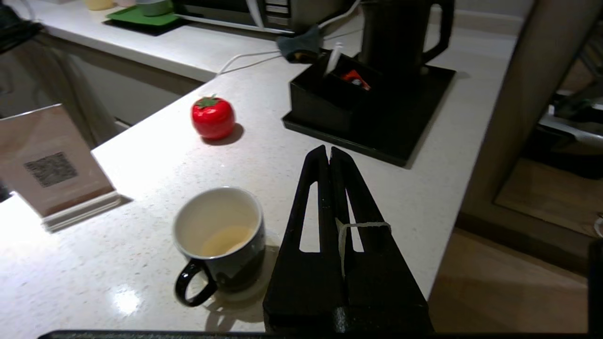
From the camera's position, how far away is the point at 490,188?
46.34 inches

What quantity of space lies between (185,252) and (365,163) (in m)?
0.315

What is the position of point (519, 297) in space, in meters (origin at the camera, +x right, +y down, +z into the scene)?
(0.793, 0.454, 1.112)

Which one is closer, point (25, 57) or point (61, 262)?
point (61, 262)

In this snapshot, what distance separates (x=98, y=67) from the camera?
3.675ft

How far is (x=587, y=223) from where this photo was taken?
3.936 ft

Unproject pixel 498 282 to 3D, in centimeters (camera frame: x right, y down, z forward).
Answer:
(73.8, 41.1, 114.9)

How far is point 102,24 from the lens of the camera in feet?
3.518

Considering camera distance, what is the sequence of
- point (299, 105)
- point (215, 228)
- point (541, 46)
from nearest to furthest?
1. point (215, 228)
2. point (299, 105)
3. point (541, 46)

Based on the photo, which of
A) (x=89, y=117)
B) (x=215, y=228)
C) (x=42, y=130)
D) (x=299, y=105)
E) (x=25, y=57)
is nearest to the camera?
(x=215, y=228)

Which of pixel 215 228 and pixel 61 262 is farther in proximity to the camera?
pixel 61 262

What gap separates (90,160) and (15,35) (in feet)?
3.523

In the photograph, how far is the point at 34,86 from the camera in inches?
54.58

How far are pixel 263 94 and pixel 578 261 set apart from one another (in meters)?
1.346

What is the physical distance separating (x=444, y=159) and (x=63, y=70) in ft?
5.163

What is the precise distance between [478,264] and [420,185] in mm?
964

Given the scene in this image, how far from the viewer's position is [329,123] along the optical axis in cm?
52.2

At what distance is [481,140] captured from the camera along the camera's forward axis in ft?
1.730

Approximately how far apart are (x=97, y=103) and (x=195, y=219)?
1355 millimetres

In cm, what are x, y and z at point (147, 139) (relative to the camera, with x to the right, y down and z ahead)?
(-29.0, -6.4, 56.6)

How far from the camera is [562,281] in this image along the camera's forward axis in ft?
3.820

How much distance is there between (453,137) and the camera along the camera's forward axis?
1.755 feet
